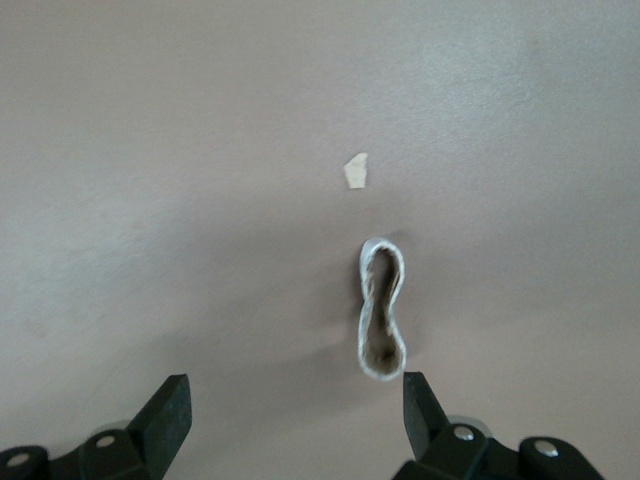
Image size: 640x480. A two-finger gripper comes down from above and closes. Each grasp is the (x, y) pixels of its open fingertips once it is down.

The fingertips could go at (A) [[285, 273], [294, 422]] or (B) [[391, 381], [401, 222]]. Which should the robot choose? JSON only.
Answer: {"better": "B", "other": "misses"}

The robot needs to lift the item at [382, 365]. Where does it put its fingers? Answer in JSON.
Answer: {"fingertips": [[374, 222], [382, 381]]}

